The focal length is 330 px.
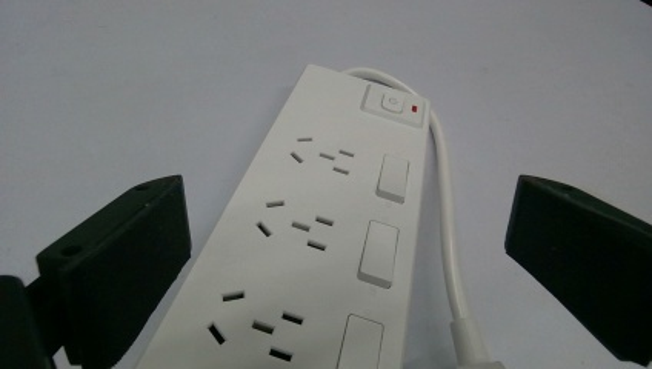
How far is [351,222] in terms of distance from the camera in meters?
0.150

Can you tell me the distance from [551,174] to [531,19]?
0.260 m

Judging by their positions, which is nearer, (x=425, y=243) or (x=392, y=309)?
(x=392, y=309)

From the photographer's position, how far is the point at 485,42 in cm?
33.1

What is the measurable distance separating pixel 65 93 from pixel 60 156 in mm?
53

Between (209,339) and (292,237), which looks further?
(292,237)

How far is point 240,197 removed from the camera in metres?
0.150

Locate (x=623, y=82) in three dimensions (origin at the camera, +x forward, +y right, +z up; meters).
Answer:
(0.328, 0.294, 0.101)

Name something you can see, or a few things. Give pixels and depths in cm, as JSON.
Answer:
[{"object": "power strip", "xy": [308, 237], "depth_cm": 14.2}]

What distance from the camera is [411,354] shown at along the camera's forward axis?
146 millimetres

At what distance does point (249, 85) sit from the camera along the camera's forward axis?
0.237 metres

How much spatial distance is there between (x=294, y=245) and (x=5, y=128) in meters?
0.178

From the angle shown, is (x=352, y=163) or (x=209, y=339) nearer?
(x=209, y=339)

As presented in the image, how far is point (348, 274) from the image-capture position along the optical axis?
5.29 inches

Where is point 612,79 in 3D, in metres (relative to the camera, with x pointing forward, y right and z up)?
(0.328, 0.284, 0.105)

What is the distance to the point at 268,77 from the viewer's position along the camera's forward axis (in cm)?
24.5

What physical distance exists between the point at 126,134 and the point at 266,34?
14.5 cm

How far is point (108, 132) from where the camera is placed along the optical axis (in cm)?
19.2
